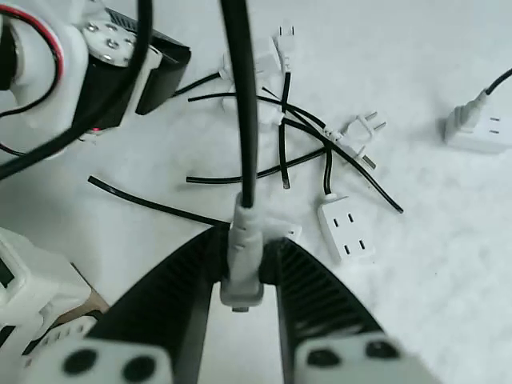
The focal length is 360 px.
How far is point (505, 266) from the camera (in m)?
0.270
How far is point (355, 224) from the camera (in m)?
0.284
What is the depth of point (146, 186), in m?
0.328
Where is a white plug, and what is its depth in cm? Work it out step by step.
Pixel: (472, 130)
Endpoints: (459, 105), (491, 153)
Span in the image = √((491 - 459)² + (153 - 105)²) = 58 px
Real span ≈ 4.8 cm
Distance = focal length × real span / span in the image = 360 × 4.8 / 58 = 29.8 cm
